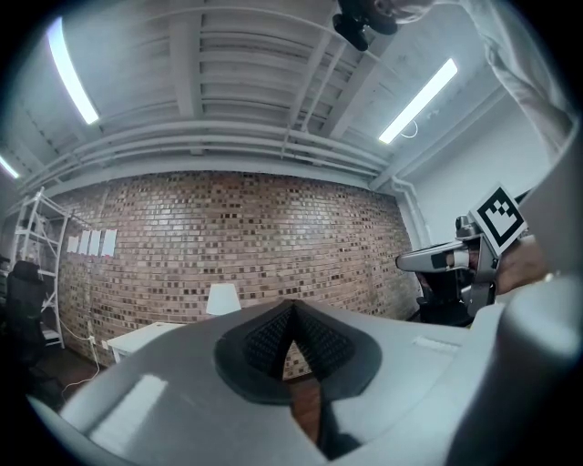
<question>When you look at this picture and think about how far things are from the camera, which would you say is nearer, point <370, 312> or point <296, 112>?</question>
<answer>point <296, 112></answer>
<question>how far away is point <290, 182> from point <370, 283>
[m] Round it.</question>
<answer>1.7</answer>
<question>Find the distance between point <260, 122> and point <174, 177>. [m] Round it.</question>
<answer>1.3</answer>
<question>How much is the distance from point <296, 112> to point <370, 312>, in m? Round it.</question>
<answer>2.5</answer>
